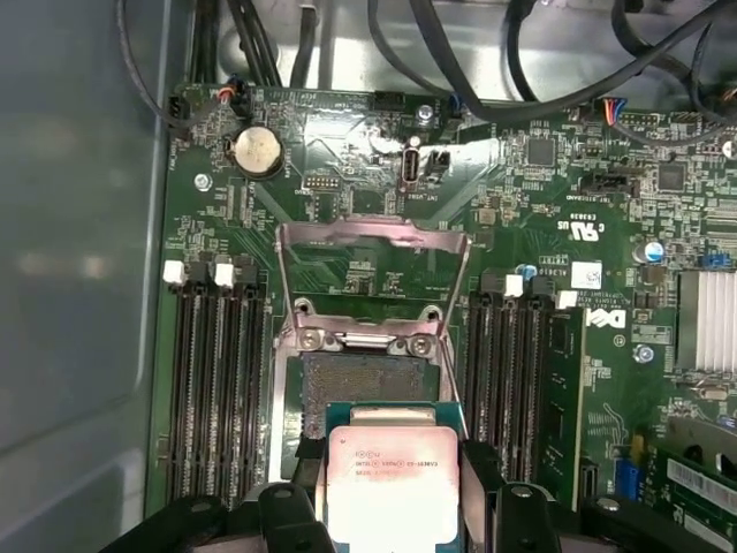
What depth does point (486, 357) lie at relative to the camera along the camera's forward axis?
7.69 inches

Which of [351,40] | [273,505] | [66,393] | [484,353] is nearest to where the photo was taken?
[273,505]

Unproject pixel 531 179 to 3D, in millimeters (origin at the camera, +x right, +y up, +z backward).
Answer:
(73, 46, -200)

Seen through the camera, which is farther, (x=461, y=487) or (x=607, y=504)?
(x=461, y=487)

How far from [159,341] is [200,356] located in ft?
0.063

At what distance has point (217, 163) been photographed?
200 millimetres

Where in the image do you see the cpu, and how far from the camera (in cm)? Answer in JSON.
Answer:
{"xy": [392, 477], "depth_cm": 15.1}

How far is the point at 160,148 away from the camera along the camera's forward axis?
0.195m

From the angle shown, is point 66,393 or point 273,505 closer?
point 273,505

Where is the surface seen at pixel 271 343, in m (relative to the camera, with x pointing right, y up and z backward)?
(-0.041, -0.026, -0.197)

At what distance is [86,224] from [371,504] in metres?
0.132

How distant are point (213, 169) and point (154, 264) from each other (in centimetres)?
4.8

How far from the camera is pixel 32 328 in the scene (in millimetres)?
128

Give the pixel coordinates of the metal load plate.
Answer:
[374,236]

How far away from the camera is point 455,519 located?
15.0 cm

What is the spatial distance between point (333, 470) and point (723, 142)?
0.711 ft

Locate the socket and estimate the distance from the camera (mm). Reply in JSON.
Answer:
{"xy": [366, 386], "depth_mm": 194}

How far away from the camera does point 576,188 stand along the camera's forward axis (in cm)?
20.0

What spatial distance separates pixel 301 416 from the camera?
0.196m

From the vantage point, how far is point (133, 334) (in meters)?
0.185
